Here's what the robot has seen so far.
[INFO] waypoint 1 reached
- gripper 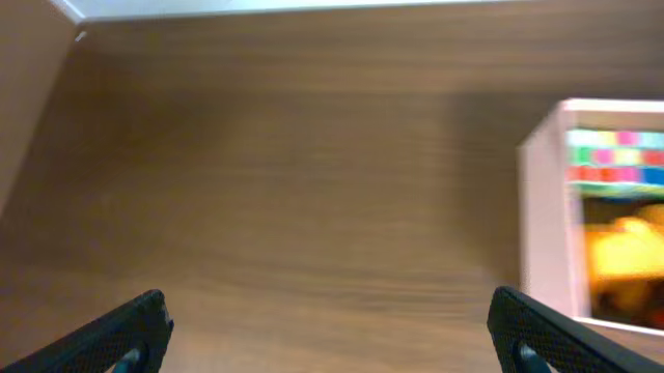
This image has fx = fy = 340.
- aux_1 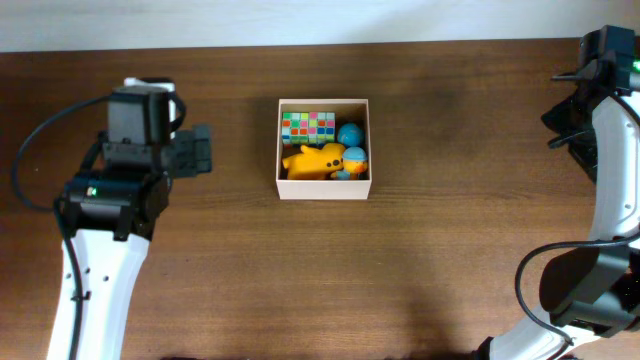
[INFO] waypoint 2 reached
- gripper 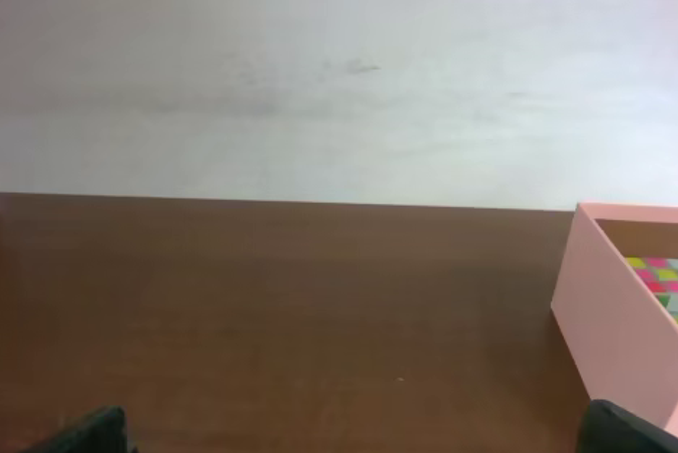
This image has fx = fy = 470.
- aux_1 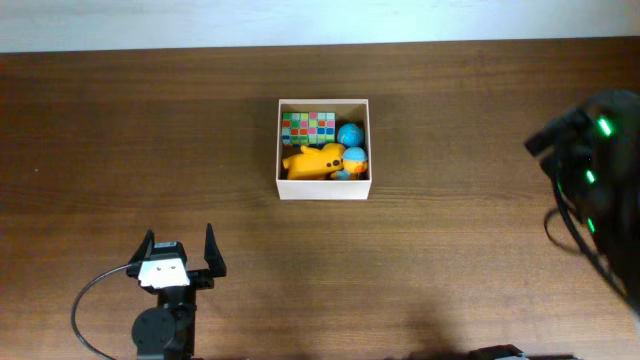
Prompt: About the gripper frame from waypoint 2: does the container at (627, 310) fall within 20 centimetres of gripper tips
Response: No.

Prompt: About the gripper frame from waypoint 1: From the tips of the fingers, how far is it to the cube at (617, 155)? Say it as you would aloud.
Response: Thirty-five centimetres.

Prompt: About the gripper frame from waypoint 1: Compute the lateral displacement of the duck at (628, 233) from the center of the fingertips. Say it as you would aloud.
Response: Right by twenty-six centimetres.

